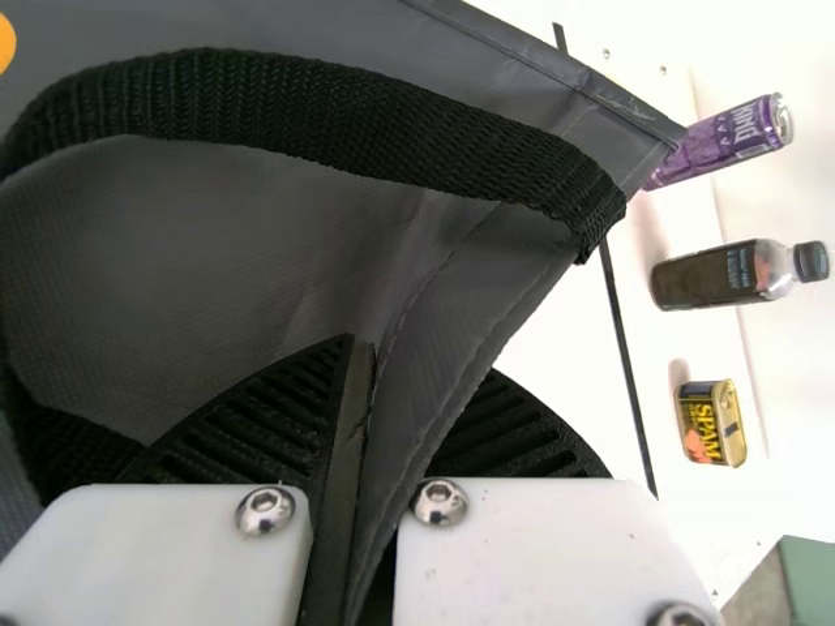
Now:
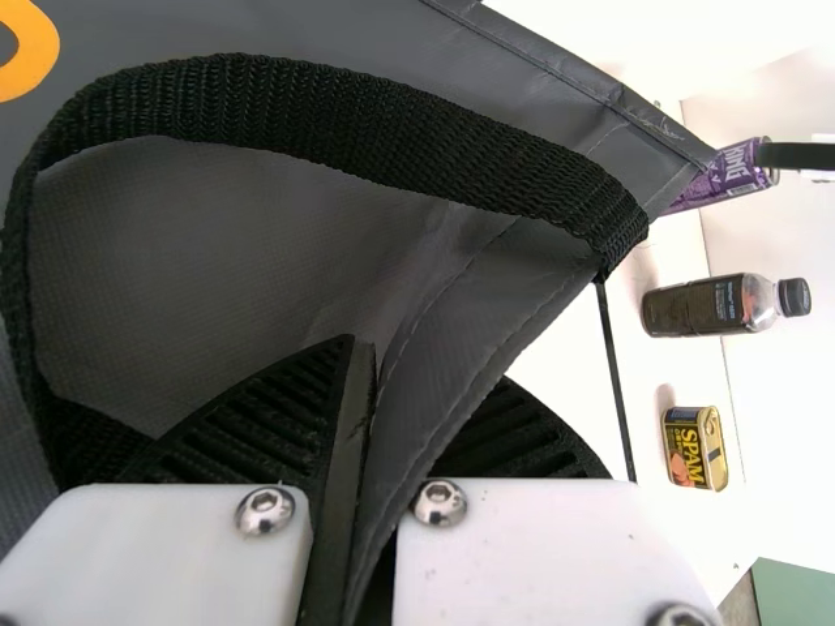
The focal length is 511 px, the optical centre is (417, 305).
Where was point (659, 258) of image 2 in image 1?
[668, 228]
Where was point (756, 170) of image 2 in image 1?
[766, 129]
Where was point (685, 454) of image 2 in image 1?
[700, 430]
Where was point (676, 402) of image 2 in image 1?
[690, 377]
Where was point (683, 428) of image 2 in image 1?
[697, 403]
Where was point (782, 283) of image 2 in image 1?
[797, 248]
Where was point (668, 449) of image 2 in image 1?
[683, 425]
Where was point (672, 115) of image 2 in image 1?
[679, 78]
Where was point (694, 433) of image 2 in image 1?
[709, 408]
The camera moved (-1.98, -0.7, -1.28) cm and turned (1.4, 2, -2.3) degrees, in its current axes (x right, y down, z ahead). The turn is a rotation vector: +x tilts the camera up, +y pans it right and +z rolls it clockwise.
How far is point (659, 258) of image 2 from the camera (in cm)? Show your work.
Same point in image 1: (668, 228)
Lens distortion: small
Corrected for the turn = (668, 228) rotated by (-1.4, -2, 2.3) degrees = (648, 251)
Disparity in x = 648 - 659 = -11 px
Pixels from centre = 648 - 417 = 231 px
Depth = (focal length * move right - pixels from centre * move ahead) / disparity = (511 * (-1.98) - 231 * (-1.28)) / (-11) = (-1011.78 - (-295.68)) / (-11) = -716.1 / (-11) = 65.1 cm
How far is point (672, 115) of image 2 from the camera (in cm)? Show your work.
Same point in image 1: (679, 78)
Lens distortion: small
Corrected for the turn = (679, 78) rotated by (-1.4, -2, 2.3) degrees = (663, 107)
Disparity in x = 663 - 672 = -9 px, too small to triangulate
Estimated depth: about 73.5 cm
